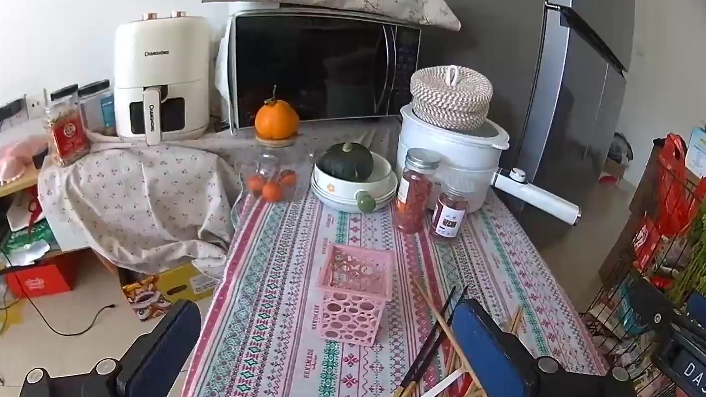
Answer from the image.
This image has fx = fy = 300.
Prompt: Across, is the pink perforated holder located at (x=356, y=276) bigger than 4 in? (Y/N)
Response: N

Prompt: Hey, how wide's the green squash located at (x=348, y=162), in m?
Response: I'd say 0.102 m.

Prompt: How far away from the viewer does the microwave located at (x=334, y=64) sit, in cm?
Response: The camera is 62.0 cm from the microwave located at (x=334, y=64).

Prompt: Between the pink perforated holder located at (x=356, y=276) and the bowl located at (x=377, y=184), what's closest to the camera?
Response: It's the pink perforated holder.

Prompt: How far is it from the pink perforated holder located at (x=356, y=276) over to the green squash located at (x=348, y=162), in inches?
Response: ~10.0 in

